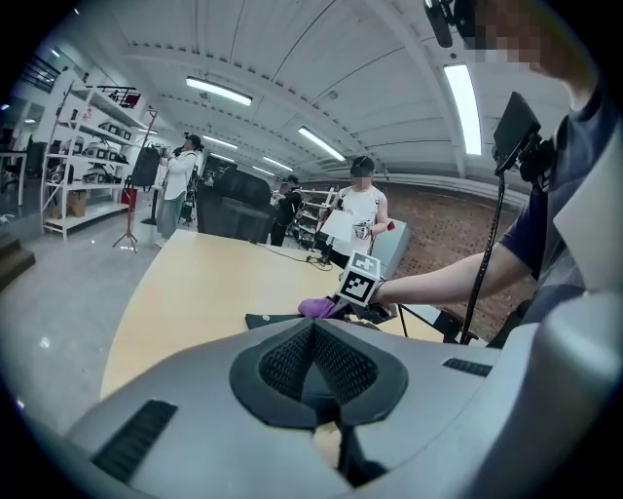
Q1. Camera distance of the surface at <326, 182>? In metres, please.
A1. approx. 4.68 meters

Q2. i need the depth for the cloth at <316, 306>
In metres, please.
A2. approx. 0.36 meters

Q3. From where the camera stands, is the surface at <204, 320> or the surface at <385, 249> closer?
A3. the surface at <204, 320>

